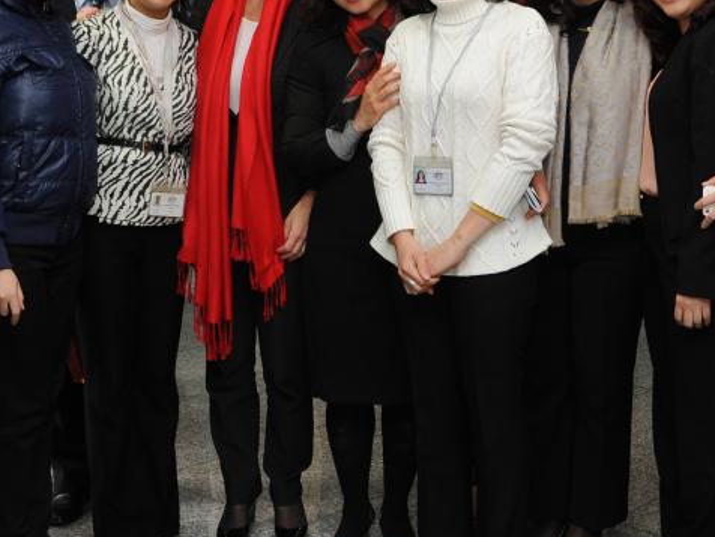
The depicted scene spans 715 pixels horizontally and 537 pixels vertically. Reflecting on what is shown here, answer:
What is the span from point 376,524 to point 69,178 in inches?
52.8

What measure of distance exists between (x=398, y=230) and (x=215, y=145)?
570 mm

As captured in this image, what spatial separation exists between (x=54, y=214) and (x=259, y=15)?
2.40 feet

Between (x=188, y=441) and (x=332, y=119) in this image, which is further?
(x=188, y=441)

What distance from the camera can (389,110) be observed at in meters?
2.66

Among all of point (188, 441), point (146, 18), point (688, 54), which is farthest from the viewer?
point (188, 441)

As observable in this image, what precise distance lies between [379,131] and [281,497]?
1.05m

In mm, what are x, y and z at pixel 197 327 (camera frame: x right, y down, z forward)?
(-407, 147, 3044)

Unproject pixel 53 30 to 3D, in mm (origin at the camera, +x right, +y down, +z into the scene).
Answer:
(-673, -527, 2616)

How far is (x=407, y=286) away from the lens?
102 inches

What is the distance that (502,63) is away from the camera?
2506 millimetres

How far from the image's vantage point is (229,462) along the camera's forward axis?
316 cm

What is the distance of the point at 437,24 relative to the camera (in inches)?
103

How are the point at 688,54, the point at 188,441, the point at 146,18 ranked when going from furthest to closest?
the point at 188,441, the point at 146,18, the point at 688,54

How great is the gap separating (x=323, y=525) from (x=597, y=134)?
136 centimetres

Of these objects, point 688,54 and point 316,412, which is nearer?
point 688,54

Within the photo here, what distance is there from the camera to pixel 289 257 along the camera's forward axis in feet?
9.72

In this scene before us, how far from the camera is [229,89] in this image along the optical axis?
2.90 meters

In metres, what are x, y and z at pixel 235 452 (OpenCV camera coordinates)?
(-0.32, 0.48, 3.15)

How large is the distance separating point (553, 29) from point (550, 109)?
277 millimetres

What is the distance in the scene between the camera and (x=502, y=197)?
8.10 feet

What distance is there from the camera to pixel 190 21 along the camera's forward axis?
3.18 meters
